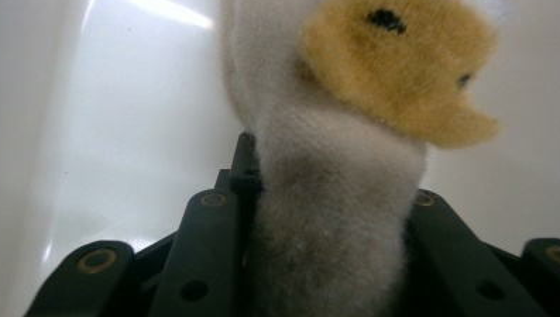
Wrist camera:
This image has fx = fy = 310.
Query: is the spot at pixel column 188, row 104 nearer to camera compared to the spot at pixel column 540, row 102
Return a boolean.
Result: true
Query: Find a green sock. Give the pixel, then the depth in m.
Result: I don't see the green sock anywhere in the frame.
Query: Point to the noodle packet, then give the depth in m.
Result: I'd need a view that shows the noodle packet, and this one doesn't.
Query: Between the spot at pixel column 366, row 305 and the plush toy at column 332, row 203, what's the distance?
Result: The actual distance between the spot at pixel column 366, row 305 and the plush toy at column 332, row 203 is close to 0.022 m.
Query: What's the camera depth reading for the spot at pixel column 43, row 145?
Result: The depth of the spot at pixel column 43, row 145 is 0.125 m.
